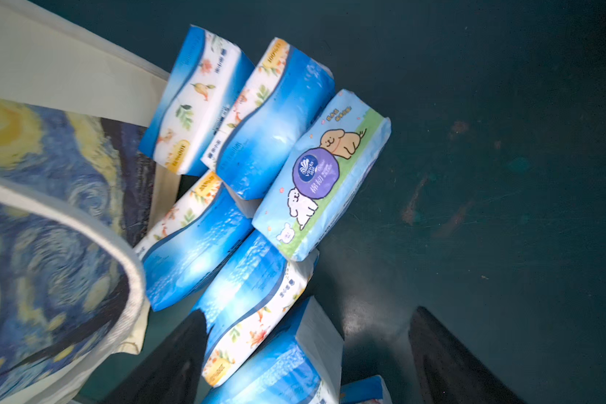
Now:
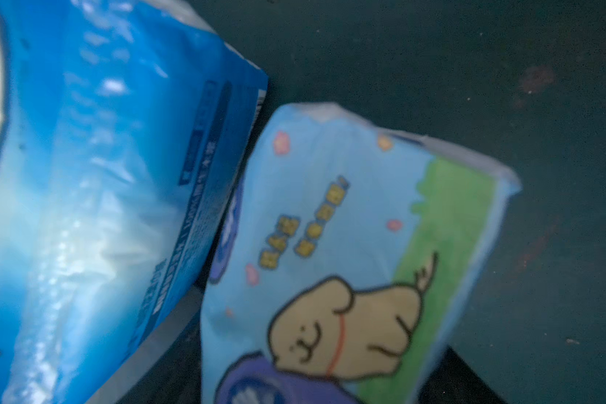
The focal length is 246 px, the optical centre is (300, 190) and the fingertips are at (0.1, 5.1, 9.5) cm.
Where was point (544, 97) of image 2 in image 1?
[463, 136]
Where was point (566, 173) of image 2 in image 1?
[475, 175]
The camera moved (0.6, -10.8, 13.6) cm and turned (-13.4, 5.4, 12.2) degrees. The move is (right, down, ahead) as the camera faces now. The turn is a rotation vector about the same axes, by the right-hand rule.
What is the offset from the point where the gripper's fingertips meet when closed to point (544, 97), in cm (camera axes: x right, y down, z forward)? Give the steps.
Same point in image 1: (463, 136)
Lens distortion: small
Without the rotation = (463, 136) rotated by (13.4, -5.4, -12.2) degrees = (424, 43)
Disparity in x = 424 - 544 = -120 px
Pixels from centre = 424 - 300 = 124 px
Depth = (focal length * move right - pixels from centre * move ahead) / disparity = (246 * 0.6 - 124 * 13.6) / (-120) = (147.6 - 1686.4) / (-120) = -1538.8 / (-120) = 12.8 cm
Right of the camera ~ 12.8 cm
Down from the camera ~ -4.5 cm
Offset = (right, down, depth) - fingertips = (12.8, -4.5, 12.8) - (0.1, 5.1, 9.5) = (12.7, -9.6, 3.3) cm
Would closing now pinch that exact spot? no
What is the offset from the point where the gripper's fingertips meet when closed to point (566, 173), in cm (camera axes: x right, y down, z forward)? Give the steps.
Same point in image 1: (475, 175)
Lens distortion: small
Without the rotation = (475, 175) rotated by (13.4, -5.4, -12.2) degrees = (438, 83)
Disparity in x = 438 - 566 = -128 px
Pixels from centre = 438 - 300 = 138 px
Depth = (focal length * move right - pixels from centre * move ahead) / disparity = (246 * 0.6 - 138 * 13.6) / (-128) = (147.6 - 1876.8) / (-128) = -1729.2 / (-128) = 13.5 cm
Right of the camera = (x - centre x) * depth / focal length = (566 - 300) * 13.5 / 246 = 14.6 cm
Down from the camera = (y - centre y) * depth / focal length = (173 - 190) * 13.5 / 246 = -0.9 cm
Offset = (right, down, depth) - fingertips = (14.6, -0.9, 13.5) - (0.1, 5.1, 9.5) = (14.5, -6.0, 4.0) cm
Would closing now pinch that exact spot? no
